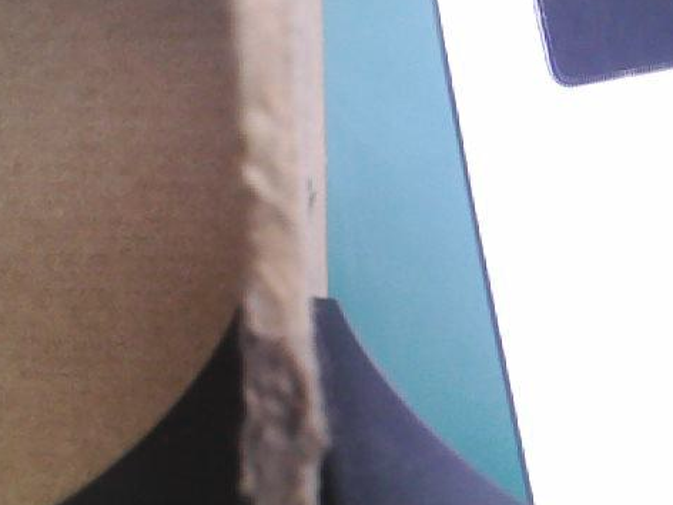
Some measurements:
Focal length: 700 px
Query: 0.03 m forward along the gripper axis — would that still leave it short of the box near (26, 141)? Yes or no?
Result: yes
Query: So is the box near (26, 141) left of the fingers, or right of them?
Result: I'm going with left.
